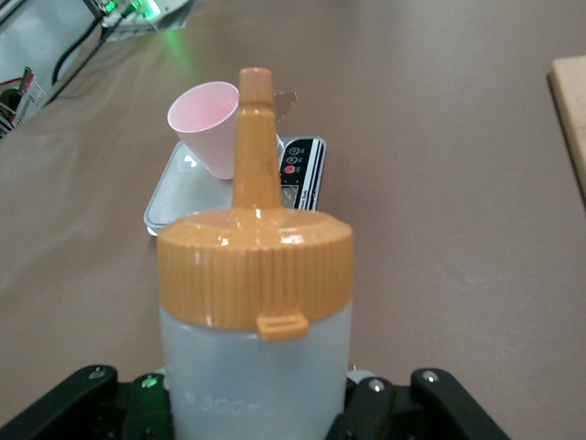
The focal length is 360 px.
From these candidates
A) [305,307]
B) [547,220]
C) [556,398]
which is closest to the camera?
[305,307]

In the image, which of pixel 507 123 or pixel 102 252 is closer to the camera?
pixel 507 123

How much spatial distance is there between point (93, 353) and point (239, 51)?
20.40 inches

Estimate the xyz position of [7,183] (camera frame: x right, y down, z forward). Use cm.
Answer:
(-47.1, -6.2, 57.5)

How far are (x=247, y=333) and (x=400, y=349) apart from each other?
271mm

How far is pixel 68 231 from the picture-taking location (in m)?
0.480

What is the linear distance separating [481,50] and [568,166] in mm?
214

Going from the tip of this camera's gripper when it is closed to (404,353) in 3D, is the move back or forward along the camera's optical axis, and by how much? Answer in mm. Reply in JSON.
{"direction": "forward", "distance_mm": 136}

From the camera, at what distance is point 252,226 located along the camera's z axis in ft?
0.236

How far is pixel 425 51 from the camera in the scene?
0.501 metres

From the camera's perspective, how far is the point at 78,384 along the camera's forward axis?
95mm

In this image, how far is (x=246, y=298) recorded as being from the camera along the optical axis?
65 millimetres

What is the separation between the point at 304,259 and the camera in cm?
6.9

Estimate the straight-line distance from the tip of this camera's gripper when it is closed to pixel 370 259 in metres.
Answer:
0.209

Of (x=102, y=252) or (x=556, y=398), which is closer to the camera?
(x=556, y=398)

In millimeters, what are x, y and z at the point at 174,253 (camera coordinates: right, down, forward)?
(-23, 6, 69)

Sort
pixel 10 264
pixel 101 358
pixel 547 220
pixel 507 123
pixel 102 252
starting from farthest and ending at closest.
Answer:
1. pixel 10 264
2. pixel 102 252
3. pixel 507 123
4. pixel 101 358
5. pixel 547 220

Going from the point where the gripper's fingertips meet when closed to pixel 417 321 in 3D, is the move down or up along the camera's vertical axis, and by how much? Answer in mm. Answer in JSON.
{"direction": "down", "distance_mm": 28}

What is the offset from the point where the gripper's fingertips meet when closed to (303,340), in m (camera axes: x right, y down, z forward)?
(0.012, -0.036, -0.094)

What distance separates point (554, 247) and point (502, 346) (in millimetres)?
105

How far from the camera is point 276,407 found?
0.072 m

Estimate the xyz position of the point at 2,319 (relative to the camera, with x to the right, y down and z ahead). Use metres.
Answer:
(-0.355, 0.119, 0.426)

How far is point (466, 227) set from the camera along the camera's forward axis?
0.346m

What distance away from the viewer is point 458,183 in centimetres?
37.5

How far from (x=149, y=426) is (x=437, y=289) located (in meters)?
0.287

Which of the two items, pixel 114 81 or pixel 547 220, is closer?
pixel 547 220

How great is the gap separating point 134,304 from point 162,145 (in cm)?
25.1
